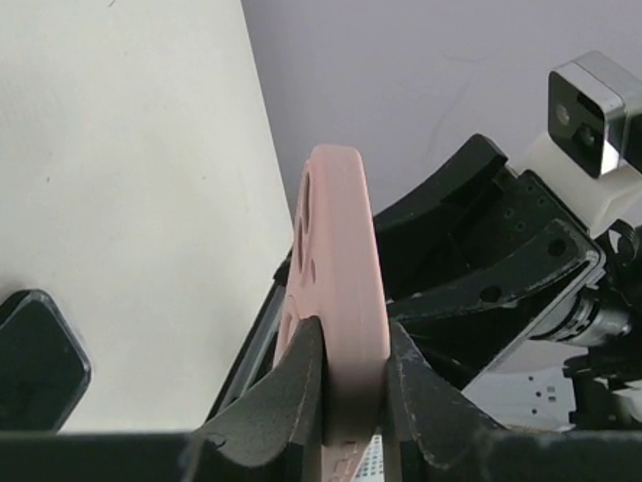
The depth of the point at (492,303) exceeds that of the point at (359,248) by 0.10 m.
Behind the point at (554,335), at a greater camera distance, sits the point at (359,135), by 0.50 m.
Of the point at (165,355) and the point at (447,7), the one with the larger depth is the point at (447,7).
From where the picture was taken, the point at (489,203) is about 0.27 m away.
